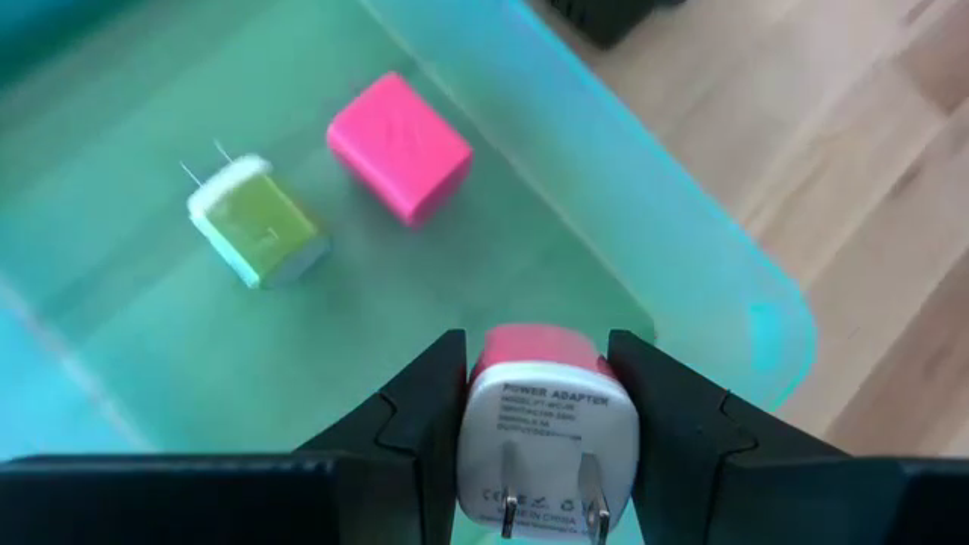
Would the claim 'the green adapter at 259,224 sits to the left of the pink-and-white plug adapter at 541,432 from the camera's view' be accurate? Yes.
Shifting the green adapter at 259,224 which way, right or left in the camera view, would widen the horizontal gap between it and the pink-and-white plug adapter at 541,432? Left.
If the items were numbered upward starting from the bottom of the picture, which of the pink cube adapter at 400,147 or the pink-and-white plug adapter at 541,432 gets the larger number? The pink cube adapter.
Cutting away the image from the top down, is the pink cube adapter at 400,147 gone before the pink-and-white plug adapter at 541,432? Yes.
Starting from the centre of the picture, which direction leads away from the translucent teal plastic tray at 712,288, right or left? Left.
